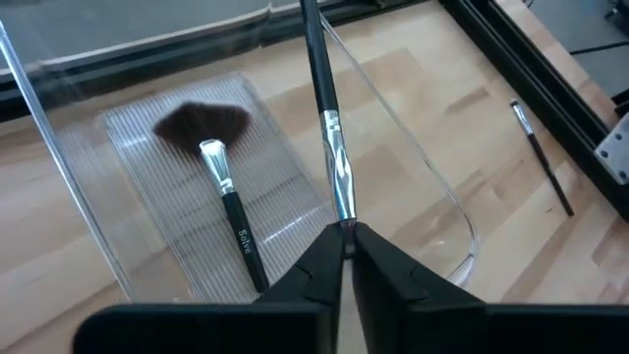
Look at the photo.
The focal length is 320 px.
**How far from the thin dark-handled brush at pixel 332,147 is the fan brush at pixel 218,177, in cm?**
~14.2 cm

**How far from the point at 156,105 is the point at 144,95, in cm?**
~1.3 cm

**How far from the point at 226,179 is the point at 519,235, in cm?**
~28.9 cm

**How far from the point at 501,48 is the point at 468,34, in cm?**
~4.6 cm

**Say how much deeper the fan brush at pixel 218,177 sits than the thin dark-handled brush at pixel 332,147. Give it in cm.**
~12.0 cm

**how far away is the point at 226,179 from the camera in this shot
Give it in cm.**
~22.9 cm

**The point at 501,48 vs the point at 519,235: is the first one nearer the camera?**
no

